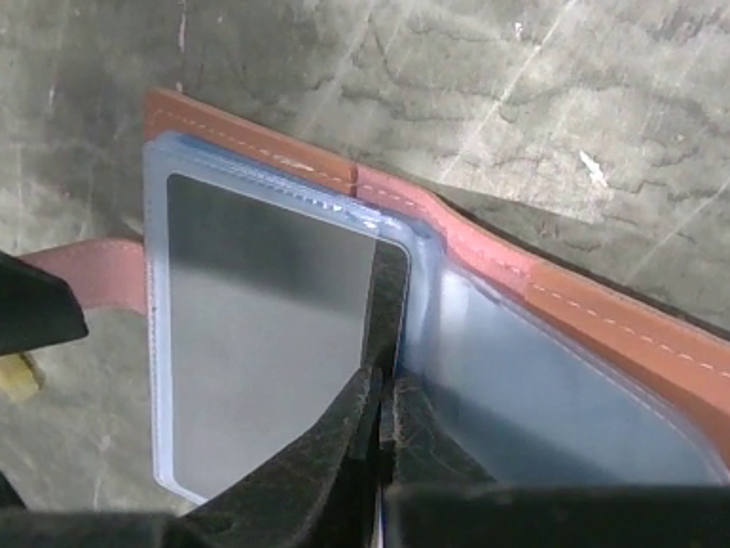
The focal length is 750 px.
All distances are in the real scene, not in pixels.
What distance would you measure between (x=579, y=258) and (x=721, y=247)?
0.023 meters

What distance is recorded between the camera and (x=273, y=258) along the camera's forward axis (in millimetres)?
151

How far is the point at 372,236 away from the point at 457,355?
0.027 m

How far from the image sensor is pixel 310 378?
156 millimetres

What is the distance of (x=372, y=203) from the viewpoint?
14.0 cm

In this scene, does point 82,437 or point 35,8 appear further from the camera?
point 82,437

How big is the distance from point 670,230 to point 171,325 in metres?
0.113

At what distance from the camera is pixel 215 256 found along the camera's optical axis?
160mm

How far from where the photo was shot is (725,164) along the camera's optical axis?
10.2cm

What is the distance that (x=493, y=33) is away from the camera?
11.8cm

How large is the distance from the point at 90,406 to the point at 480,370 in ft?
0.522

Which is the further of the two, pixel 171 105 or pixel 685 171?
pixel 171 105

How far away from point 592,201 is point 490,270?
2.1cm

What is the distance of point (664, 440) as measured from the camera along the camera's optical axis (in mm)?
115

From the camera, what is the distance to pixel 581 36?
4.31 inches

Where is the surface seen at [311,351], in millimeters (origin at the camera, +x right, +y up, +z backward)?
(-11, -16, -153)

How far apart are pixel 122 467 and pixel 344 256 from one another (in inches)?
5.69

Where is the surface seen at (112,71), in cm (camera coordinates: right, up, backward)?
(-5.9, 4.8, -18.0)

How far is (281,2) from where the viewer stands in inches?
5.61

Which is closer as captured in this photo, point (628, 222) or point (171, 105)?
point (628, 222)

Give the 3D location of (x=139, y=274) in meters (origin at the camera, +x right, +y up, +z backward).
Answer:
(-0.057, 0.000, -0.195)

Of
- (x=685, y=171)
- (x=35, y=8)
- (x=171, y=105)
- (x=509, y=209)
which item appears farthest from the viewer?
(x=35, y=8)

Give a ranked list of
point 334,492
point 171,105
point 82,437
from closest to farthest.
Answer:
point 334,492, point 171,105, point 82,437
